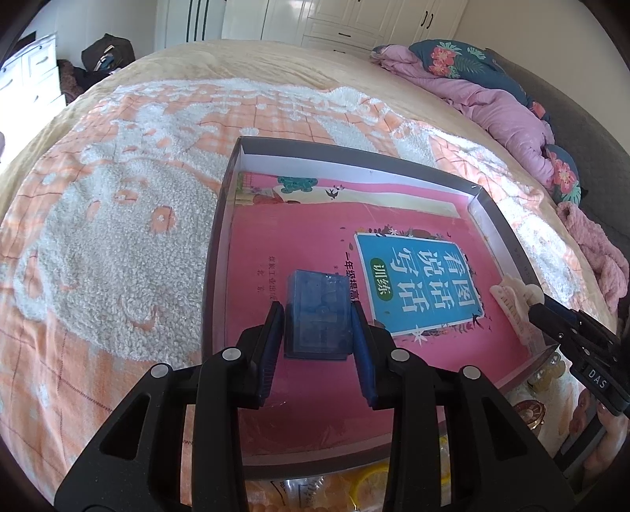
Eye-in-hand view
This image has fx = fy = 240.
point 249,71 depth beyond point 192,295	31.9 cm.
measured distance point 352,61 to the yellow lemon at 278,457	Not in this picture.
distance between the pink book at 299,236 and point 368,210	7.5 cm.
the shallow grey box at 354,151 distance from lens	21.4 cm.
estimated 3D distance, point 498,234 to point 241,60	78.5 cm.
